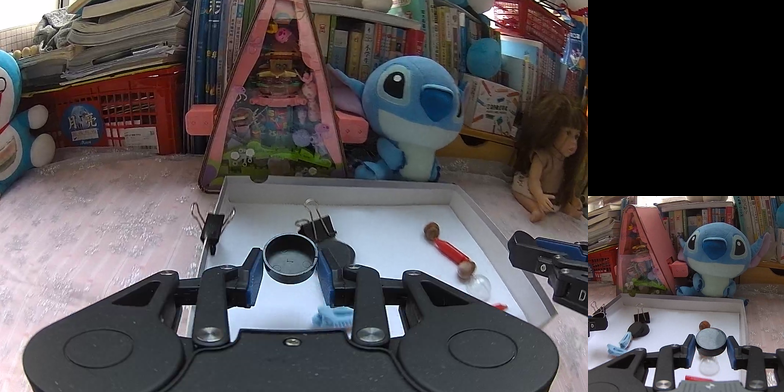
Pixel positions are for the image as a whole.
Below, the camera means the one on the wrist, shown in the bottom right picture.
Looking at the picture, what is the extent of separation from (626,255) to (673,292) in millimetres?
154

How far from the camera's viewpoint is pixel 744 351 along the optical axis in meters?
0.091

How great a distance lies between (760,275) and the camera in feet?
1.271

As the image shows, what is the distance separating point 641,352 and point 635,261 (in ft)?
1.121

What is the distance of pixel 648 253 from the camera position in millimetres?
370

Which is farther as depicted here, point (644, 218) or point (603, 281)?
point (603, 281)

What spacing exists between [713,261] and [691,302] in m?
0.099

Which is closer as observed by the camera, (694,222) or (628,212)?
(628,212)

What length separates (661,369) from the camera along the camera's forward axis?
0.069 metres

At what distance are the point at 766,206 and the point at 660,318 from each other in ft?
1.356

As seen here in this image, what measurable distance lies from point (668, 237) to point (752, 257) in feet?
0.742

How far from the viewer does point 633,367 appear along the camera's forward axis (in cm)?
6.8

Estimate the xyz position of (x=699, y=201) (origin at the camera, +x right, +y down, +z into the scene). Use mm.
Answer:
(30, -274, 417)

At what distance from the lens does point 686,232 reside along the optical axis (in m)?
0.456

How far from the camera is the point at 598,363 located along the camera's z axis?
22.5 centimetres

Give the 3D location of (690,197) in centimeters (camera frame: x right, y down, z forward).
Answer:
(0.3, -28.8, 41.9)

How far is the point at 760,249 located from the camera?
339mm

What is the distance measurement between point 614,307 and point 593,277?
0.301 m

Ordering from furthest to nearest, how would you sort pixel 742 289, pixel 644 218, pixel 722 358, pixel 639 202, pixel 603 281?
pixel 603 281
pixel 639 202
pixel 742 289
pixel 644 218
pixel 722 358

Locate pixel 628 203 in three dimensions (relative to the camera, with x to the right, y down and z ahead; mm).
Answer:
(-185, -272, 411)

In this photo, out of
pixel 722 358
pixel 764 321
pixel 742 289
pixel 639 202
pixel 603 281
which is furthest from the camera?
pixel 603 281

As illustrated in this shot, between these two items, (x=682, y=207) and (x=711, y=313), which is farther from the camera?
(x=682, y=207)

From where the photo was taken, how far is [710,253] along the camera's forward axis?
30.1cm
